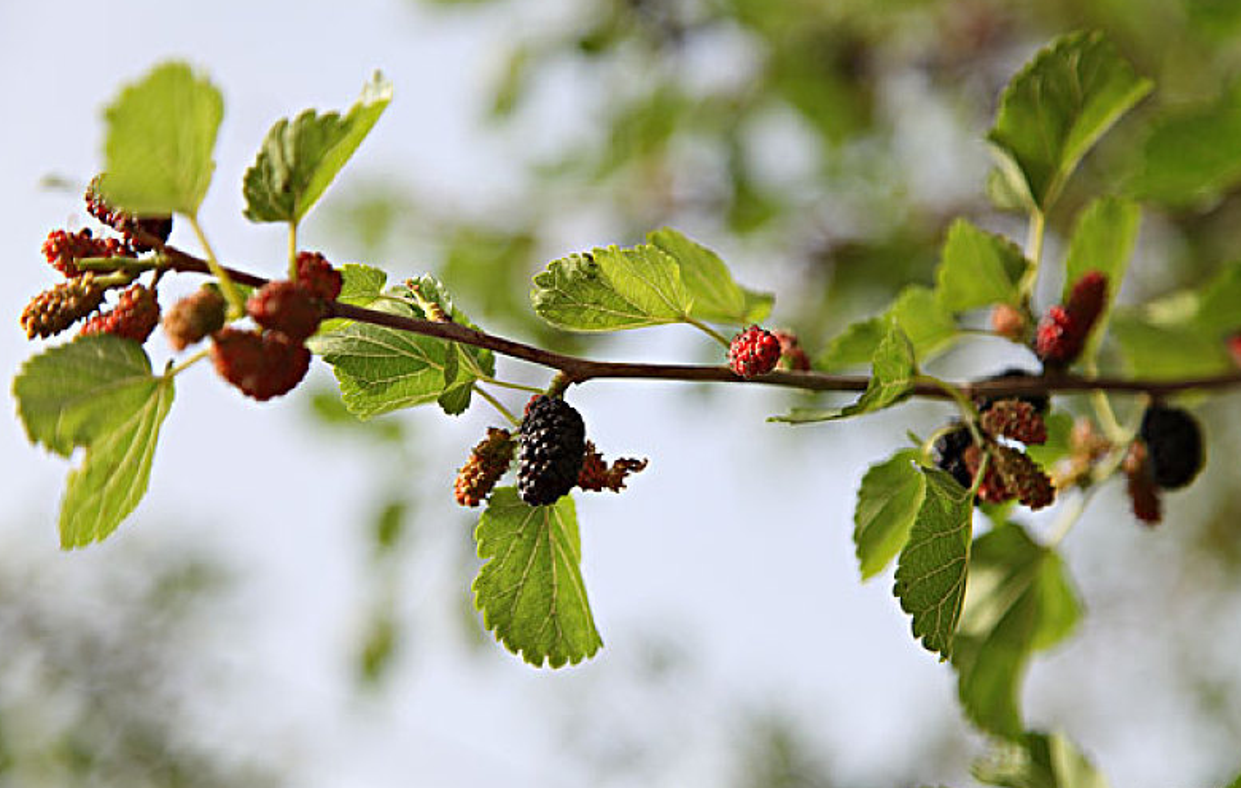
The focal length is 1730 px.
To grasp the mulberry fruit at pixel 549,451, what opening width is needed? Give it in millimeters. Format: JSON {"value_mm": 13}
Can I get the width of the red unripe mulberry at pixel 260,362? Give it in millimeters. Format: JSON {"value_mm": 12}
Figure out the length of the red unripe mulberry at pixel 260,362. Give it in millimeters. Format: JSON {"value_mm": 17}
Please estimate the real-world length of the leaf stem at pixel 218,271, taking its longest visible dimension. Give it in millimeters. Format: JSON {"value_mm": 21}
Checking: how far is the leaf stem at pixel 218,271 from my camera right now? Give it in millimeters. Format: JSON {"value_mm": 315}
